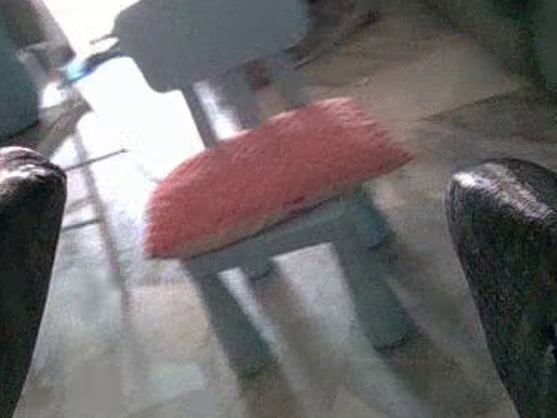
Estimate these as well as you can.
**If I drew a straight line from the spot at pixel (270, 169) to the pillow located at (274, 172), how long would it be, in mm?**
11 mm.

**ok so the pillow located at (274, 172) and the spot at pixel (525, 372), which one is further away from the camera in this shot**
The pillow located at (274, 172).

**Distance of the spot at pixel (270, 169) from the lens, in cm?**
93.6 cm.

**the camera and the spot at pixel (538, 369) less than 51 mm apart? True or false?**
False.

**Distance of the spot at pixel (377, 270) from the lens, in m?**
0.993 m.

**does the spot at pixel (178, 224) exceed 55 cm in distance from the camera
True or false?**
True.

